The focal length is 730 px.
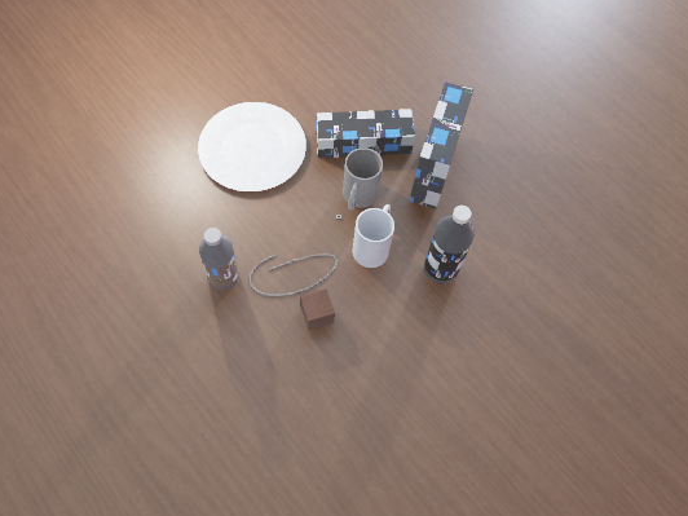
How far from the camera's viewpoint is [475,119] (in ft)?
5.31

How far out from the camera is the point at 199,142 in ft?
5.07

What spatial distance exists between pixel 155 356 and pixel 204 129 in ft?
1.68

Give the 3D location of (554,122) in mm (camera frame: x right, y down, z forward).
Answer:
(460, -298, 1624)

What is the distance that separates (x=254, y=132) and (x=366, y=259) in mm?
398

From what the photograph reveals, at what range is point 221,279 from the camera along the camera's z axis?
136.8 centimetres

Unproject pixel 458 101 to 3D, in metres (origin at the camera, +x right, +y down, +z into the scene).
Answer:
(0.222, -0.305, 1.431)

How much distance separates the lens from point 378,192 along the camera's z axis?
4.924 ft

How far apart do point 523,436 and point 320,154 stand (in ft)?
2.27

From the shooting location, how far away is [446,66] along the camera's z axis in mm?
1682

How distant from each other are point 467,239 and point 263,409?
1.563 ft

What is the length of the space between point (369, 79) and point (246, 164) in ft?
1.17

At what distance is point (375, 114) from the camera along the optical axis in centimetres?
153.5

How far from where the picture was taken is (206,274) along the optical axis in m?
1.38

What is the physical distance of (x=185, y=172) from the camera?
5.009 feet

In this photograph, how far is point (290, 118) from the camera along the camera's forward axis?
5.194 feet

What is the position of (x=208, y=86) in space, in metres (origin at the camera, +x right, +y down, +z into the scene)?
(-0.306, -0.390, 1.631)
